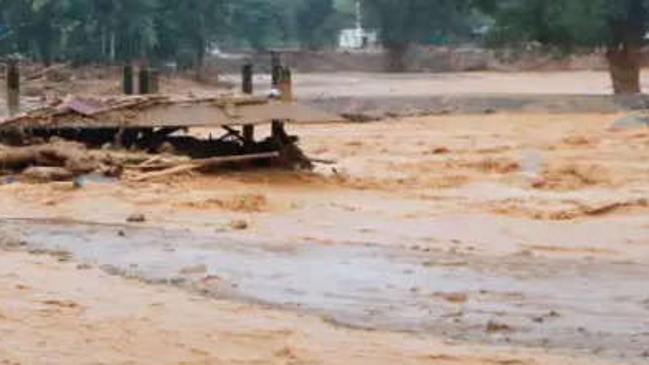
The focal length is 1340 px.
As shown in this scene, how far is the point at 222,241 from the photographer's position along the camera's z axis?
15023mm

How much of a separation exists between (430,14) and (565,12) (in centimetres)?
3687

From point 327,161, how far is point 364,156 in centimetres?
335

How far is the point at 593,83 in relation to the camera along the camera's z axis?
202ft

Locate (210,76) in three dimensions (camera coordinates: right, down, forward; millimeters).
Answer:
(-5326, -4938, 62558)

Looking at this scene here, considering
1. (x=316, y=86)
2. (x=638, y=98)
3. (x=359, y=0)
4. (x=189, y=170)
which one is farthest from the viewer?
(x=359, y=0)

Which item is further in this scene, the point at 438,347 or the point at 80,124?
the point at 80,124

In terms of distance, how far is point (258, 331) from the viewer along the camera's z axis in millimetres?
10155

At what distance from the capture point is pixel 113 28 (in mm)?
60448

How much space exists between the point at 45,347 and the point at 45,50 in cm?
5267

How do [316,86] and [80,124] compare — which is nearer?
[80,124]

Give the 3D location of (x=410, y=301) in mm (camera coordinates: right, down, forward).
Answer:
(717, 994, 11415)

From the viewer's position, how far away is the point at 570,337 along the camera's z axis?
9.90m

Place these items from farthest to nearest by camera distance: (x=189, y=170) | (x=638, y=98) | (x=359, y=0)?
1. (x=359, y=0)
2. (x=638, y=98)
3. (x=189, y=170)

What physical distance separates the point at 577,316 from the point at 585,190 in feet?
33.0

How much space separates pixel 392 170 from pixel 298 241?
362 inches

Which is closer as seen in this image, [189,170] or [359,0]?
[189,170]

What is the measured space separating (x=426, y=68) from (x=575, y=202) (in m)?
59.1

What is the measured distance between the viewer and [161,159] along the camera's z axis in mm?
21294

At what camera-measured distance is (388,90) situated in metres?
56.4

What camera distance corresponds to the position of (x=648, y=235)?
1572 cm

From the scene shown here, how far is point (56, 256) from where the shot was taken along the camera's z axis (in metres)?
13.9

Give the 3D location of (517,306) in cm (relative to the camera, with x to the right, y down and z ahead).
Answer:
(157, 101, 1115)
